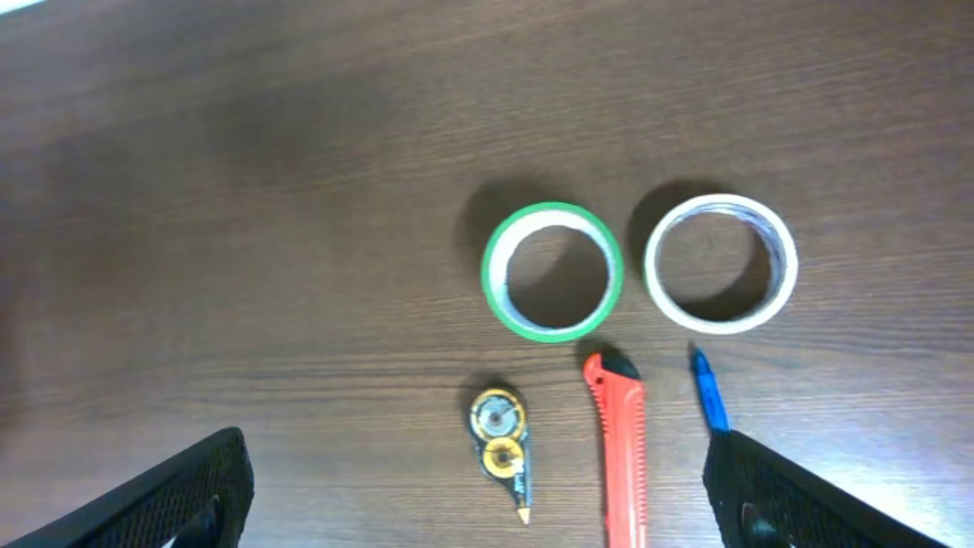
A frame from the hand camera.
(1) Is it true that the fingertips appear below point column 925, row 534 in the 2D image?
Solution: no
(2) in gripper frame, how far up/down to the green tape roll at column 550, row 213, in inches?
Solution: down by 1.1 in
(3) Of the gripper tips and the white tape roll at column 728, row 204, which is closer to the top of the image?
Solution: the white tape roll at column 728, row 204
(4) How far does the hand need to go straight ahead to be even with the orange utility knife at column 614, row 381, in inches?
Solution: ~8.0 in
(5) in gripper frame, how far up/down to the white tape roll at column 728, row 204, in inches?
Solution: down by 0.9 in
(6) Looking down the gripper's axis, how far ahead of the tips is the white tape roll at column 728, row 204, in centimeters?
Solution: ~24.0 cm
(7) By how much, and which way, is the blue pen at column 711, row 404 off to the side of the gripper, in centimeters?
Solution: right by 15.1 cm
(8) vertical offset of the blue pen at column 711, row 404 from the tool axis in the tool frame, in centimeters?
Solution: down by 14.4 cm
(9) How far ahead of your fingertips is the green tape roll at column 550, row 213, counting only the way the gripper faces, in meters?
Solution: ~0.236 m
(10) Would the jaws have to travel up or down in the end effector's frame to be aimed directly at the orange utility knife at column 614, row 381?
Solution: down
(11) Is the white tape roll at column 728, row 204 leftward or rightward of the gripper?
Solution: right
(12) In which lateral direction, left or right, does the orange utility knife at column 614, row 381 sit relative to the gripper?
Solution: right
